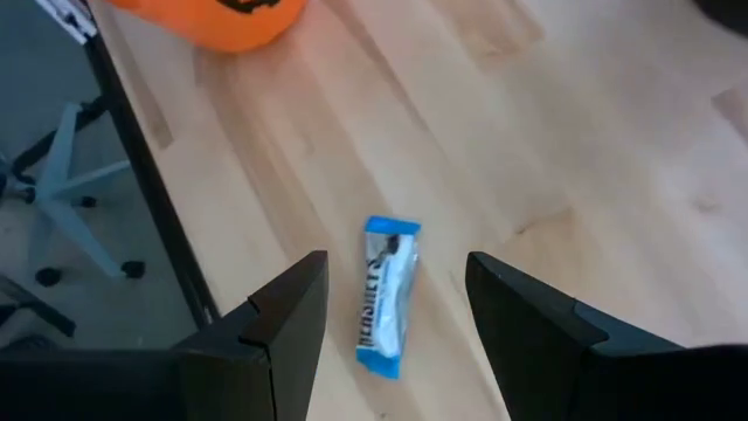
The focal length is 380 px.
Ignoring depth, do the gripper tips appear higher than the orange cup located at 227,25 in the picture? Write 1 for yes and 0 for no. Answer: 0
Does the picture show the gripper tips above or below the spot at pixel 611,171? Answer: below
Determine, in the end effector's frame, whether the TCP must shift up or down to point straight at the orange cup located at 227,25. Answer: up
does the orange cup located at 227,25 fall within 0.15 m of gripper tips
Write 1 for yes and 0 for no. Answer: 0
